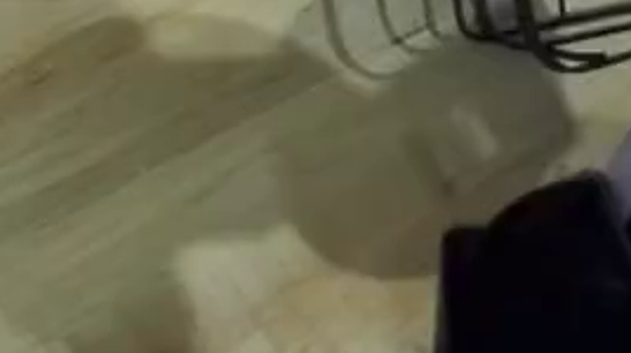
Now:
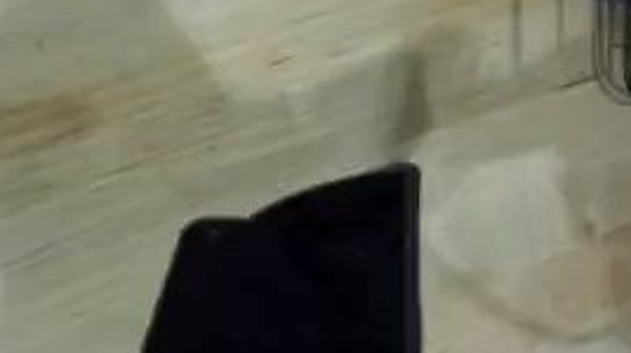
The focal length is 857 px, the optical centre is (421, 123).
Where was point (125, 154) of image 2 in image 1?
out of view
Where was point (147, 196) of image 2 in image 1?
out of view
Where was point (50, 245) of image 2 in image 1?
out of view
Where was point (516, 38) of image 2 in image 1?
out of view
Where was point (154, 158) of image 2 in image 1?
out of view
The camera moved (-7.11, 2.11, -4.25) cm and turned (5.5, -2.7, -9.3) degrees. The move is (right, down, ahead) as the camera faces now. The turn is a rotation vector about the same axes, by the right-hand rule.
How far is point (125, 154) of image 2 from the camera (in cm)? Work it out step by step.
Same point in image 1: out of view, so can't triangulate
Estimated depth ≈ 37.5 cm
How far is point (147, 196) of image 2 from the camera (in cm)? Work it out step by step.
Same point in image 1: out of view, so can't triangulate
Estimated depth ≈ 38.0 cm
